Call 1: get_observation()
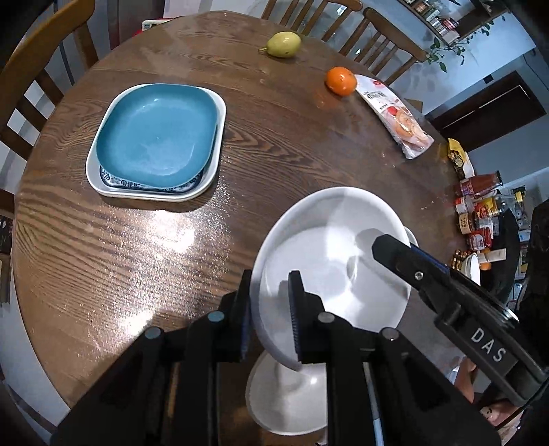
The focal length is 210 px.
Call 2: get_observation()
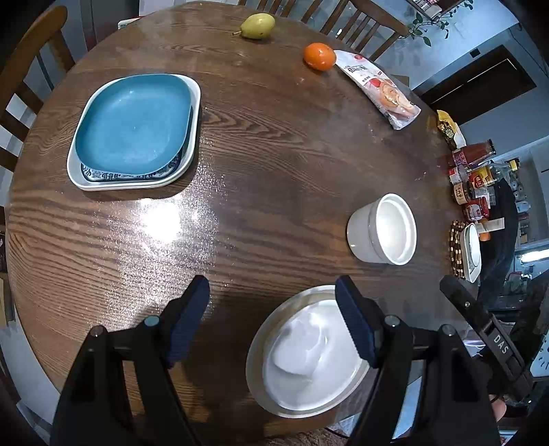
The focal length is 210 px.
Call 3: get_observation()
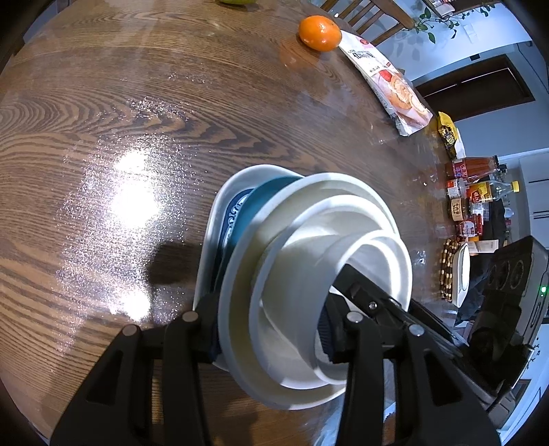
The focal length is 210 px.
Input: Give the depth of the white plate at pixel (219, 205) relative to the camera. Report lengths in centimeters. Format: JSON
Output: {"value_cm": 11.8}
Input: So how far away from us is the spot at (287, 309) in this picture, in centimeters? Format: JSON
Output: {"value_cm": 8.7}
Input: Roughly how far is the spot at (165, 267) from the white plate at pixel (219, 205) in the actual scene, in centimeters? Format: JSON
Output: {"value_cm": 5.8}
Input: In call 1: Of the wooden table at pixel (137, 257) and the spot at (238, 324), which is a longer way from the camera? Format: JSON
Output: {"value": "wooden table at pixel (137, 257)"}
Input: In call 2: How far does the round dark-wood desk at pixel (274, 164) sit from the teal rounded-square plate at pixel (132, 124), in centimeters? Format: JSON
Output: {"value_cm": 17.4}
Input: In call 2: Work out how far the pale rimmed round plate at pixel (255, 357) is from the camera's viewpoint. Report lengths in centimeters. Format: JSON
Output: {"value_cm": 13.8}
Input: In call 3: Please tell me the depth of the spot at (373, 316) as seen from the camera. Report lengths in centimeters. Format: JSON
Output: {"value_cm": 9.2}
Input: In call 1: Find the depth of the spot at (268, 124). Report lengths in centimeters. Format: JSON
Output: {"value_cm": 26.0}
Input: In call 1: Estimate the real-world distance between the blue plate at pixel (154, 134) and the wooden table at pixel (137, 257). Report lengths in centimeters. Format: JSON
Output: {"value_cm": 13.2}
